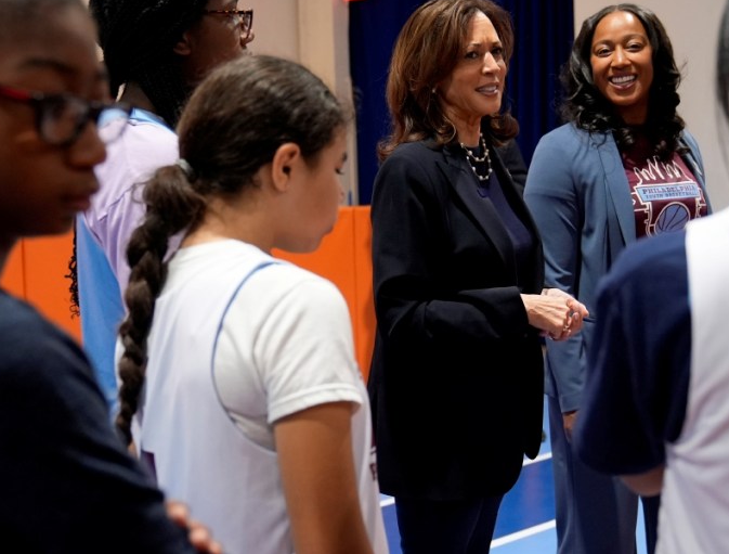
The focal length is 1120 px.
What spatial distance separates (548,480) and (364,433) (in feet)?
13.6

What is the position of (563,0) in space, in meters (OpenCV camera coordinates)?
(1.49, -2.06, 8.34)

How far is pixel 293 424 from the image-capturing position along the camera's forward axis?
1244mm

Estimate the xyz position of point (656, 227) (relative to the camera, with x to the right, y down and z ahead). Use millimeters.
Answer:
(725, -124, 2750)

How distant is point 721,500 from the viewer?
39.8 inches

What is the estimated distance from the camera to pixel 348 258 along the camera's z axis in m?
6.42

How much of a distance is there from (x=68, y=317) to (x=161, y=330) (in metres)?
4.18

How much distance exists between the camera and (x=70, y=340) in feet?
2.86

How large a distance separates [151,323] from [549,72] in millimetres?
7385

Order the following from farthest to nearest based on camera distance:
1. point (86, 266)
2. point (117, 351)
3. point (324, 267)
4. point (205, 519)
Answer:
point (324, 267)
point (86, 266)
point (117, 351)
point (205, 519)

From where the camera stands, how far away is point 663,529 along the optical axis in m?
1.13

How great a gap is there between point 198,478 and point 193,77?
3.29 ft

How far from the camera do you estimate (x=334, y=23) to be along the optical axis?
9.67m

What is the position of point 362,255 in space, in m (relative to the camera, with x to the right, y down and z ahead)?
(-0.01, -0.12, 6.46)

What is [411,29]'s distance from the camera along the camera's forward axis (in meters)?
2.67

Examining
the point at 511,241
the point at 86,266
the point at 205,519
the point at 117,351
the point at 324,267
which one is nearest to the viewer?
the point at 205,519

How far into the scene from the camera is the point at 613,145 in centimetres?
282

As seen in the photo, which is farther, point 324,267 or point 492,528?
point 324,267

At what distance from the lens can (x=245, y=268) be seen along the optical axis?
1.33 meters

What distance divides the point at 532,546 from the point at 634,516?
5.29 feet

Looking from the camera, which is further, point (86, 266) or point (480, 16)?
point (480, 16)

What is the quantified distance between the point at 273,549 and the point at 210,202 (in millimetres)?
458

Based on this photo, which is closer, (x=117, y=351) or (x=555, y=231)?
(x=117, y=351)
